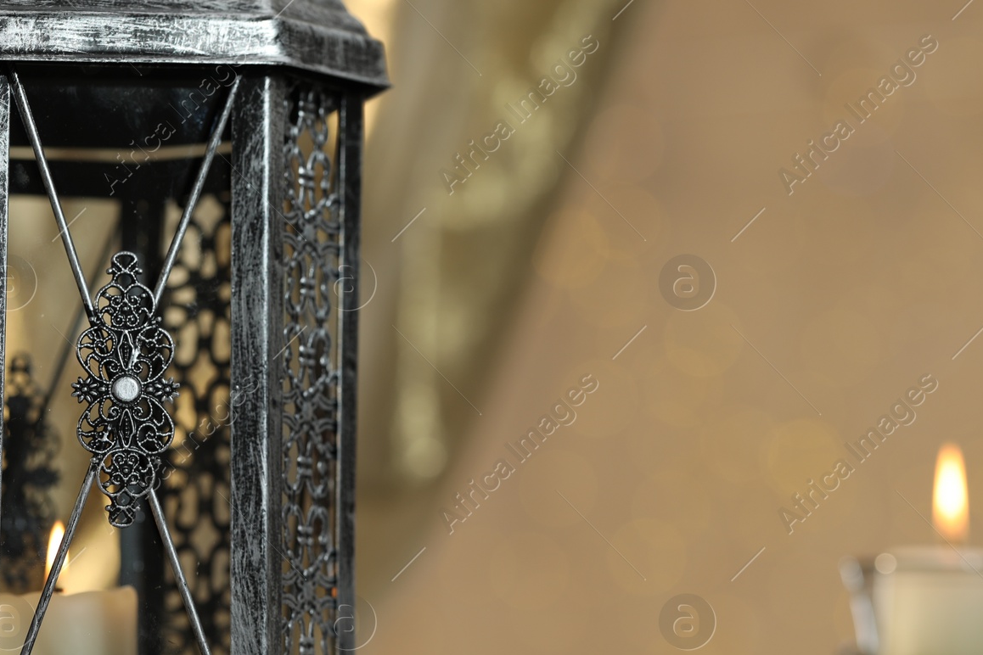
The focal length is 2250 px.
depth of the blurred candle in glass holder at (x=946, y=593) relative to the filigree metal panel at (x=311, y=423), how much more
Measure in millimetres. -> It's 102 mm deeper.
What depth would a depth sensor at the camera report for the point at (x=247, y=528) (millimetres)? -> Around 545 mm.
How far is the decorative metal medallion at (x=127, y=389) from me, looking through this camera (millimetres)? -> Its depth is about 556 mm.
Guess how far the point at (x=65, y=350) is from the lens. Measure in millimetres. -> 557 mm or so.
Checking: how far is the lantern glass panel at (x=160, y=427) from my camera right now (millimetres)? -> The depth is 557 mm.
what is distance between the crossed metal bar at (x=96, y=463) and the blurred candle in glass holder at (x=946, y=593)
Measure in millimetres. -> 271 mm
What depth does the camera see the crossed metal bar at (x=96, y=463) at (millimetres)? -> Maybe 553 mm.
